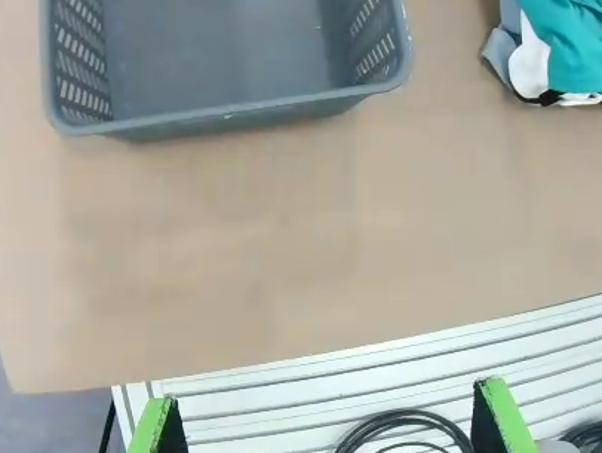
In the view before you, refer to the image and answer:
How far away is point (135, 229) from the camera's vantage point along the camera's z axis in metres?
0.42

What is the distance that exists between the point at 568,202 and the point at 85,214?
0.42 m

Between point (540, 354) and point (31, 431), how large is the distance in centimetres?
131.4

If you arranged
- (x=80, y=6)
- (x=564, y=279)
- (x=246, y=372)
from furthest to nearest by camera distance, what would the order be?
(x=246, y=372) → (x=564, y=279) → (x=80, y=6)

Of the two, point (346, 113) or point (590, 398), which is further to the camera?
point (590, 398)

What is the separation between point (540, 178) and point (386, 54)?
8.13 inches

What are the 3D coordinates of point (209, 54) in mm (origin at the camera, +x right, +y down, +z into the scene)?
(-75, -140, 419)

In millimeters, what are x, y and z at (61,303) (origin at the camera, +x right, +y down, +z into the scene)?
(-202, 65, 418)

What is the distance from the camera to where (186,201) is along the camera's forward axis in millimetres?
424

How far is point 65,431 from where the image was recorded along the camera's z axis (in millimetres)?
1297

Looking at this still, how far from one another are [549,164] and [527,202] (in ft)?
0.14

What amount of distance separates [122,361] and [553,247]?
0.39 m

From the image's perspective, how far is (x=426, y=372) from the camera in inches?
23.24

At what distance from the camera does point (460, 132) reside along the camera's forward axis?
0.44m

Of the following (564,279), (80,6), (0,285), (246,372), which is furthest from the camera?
(246,372)

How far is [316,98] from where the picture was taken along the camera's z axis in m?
0.30

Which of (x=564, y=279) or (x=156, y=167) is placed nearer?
(x=156, y=167)

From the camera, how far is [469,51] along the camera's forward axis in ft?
1.44

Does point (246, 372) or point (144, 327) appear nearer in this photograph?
point (144, 327)

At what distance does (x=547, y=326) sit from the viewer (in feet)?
1.97

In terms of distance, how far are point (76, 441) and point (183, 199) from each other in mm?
1187

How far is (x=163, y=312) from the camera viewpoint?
1.395 ft

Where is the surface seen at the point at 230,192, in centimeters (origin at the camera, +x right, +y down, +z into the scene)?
(-5.6, -2.7, 42.7)
